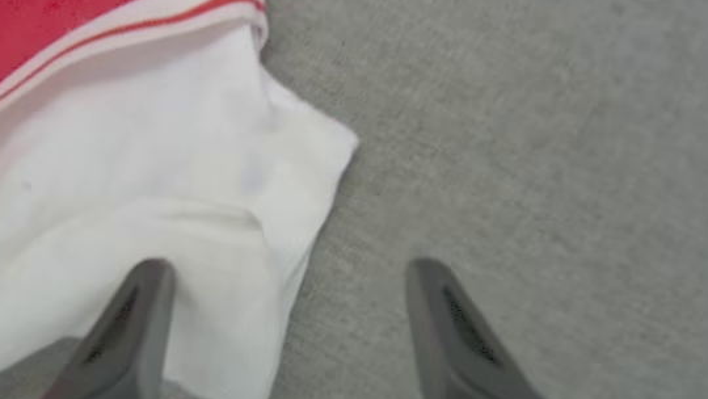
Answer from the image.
(1) How much farther into the scene does the point at <677, 248> lie than the point at <140, 155>?
1) 0.7 centimeters 2) 0.4 centimeters 3) 2.4 centimeters 4) 1.3 centimeters
Solution: 3
(2) At what distance from the camera does the point at <367, 193> appear?
1) 16.8 centimeters 2) 33.3 centimeters
Solution: 1
(3) Of the point at <399, 53> and the point at <11, 313>, which sits deeper in the scene?
1) the point at <11, 313> 2) the point at <399, 53>
Solution: 2
(4) Depth estimate for the point at <366, 202>, please.
1) 16.8 centimeters 2) 8.0 centimeters
Solution: 1
